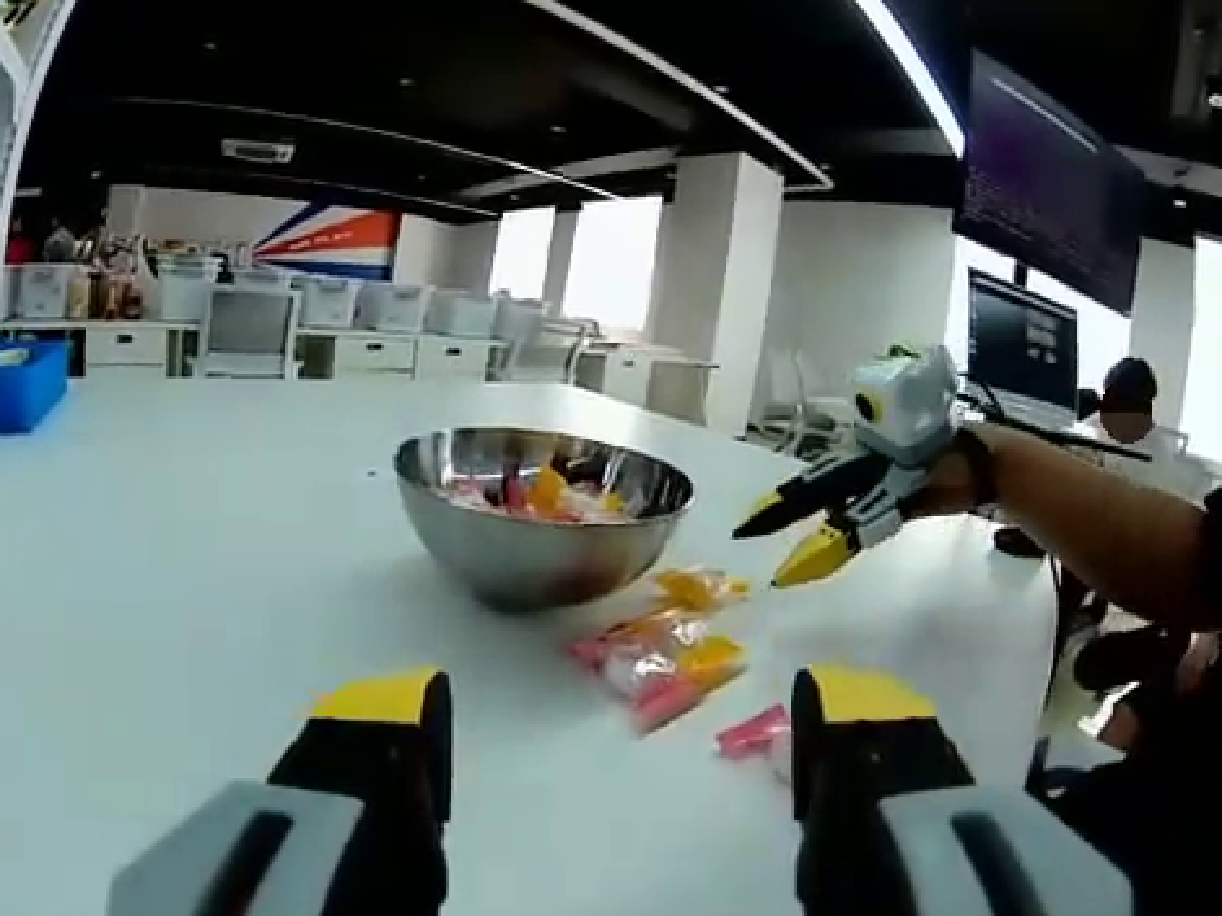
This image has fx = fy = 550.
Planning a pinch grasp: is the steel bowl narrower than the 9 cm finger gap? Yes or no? no
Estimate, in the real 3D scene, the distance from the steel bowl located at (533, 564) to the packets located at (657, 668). 8.7 cm
